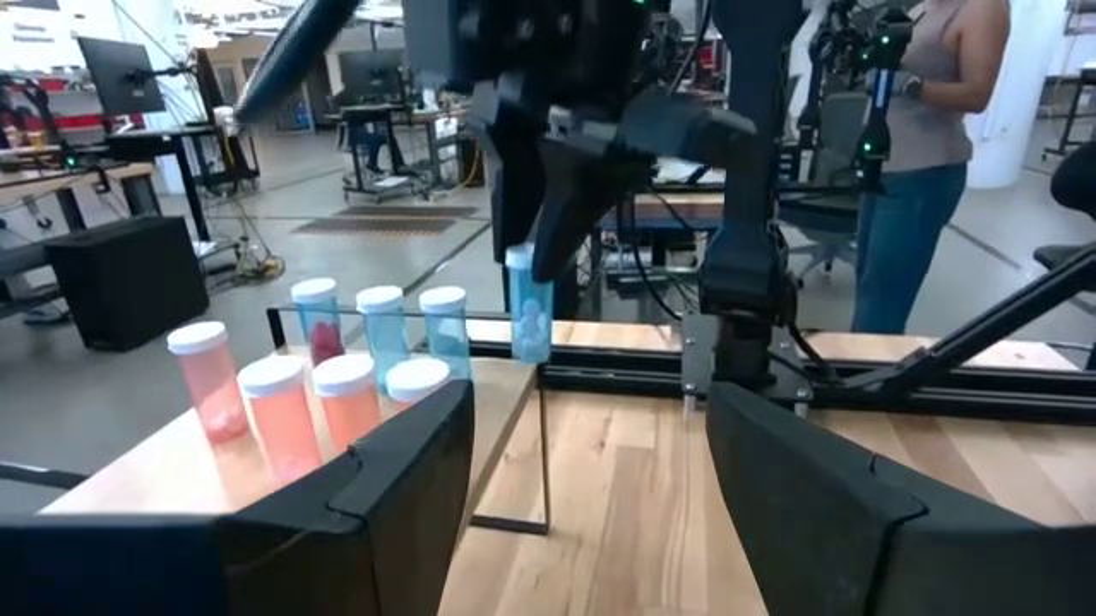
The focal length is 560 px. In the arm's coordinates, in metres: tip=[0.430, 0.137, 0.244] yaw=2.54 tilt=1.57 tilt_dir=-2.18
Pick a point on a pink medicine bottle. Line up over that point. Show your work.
Pink medicine bottle: pixel (196, 341)
Spot straight below the gripper: below the image
Offset right in the image ≈ -0.197 m
Offset up in the image ≈ 0.165 m
Image right, in the arm's axes = (cos(yaw), sin(yaw)) = (cos(2.54), sin(2.54)) = (-0.824, 0.566)
Image up, in the arm's axes = (-sin(yaw), cos(yaw)) = (-0.566, -0.824)
Move = offset right · image right + offset up · image up = -0.197 · (-0.824, 0.566) + 0.165 · (-0.566, -0.824) = (0.069, -0.247) m
Goal = tip + move = (0.430, 0.137) + (0.069, -0.247) = (0.499, -0.110) m
Length of the move = √(0.069² + (-0.247)²) = 0.256 m
Lined up to begin with (within 0.02 m)? 0.256 ≥ 0.02, so no
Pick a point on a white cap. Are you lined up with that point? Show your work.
White cap: pixel (339, 375)
Spot straight below the gripper: below the image
Offset right in the image ≈ -0.105 m
Offset up in the image ≈ 0.119 m
Image right, in the arm's axes = (cos(yaw), sin(yaw)) = (cos(2.54), sin(2.54)) = (-0.824, 0.566)
Image up, in the arm's axes = (-sin(yaw), cos(yaw)) = (-0.566, -0.824)
Move = offset right · image right + offset up · image up = -0.105 · (-0.824, 0.566) + 0.119 · (-0.566, -0.824) = (0.019, -0.157) m
Goal = tip + move = (0.430, 0.137) + (0.019, -0.157) = (0.449, -0.020) m
Length of the move = √(0.019² + (-0.157)²) = 0.158 m
Lined up (within 0.02 m)? 0.158 ≥ 0.02, so no
